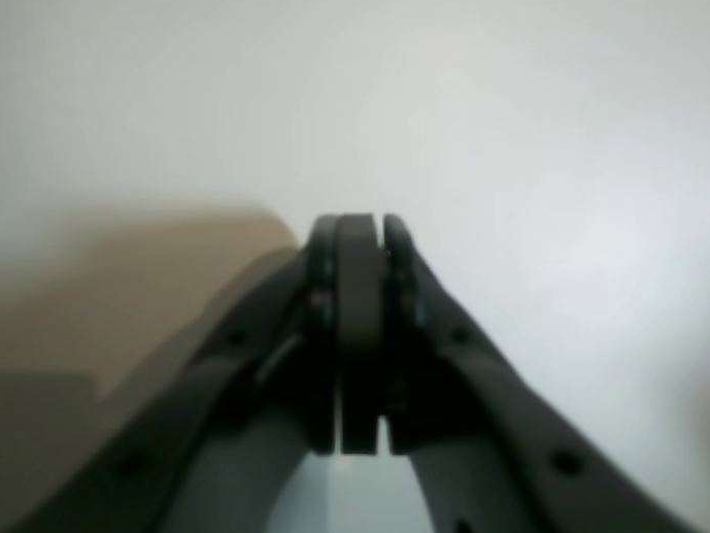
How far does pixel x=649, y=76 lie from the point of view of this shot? 141 mm
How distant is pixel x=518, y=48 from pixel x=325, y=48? 47 mm
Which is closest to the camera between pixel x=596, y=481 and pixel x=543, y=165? pixel x=596, y=481
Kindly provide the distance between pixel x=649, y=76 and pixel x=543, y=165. 36 mm
